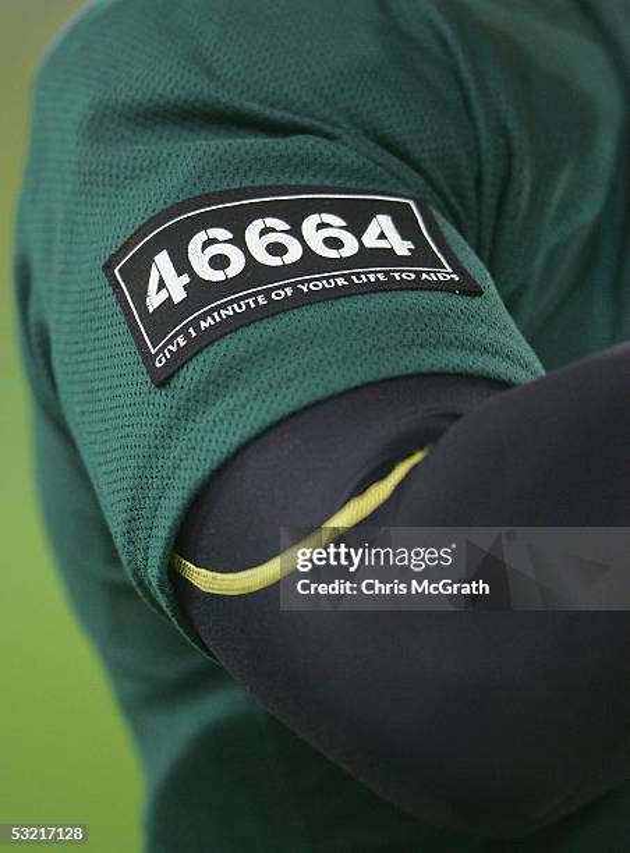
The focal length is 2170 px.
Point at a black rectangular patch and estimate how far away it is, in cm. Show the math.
Position in the image: (268, 262)
Edges: (114, 290), (438, 229)
Size in the image = sqrt((438 - 114)^2 + (290 - 229)^2) = 330 px
Actual size: about 9.0 cm
Depth = focal length * actual size / size in the image = 2170 * 9.0 / 330 = 59.2 cm
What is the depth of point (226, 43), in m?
0.641
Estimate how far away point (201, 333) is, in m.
0.579
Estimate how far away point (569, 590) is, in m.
0.551
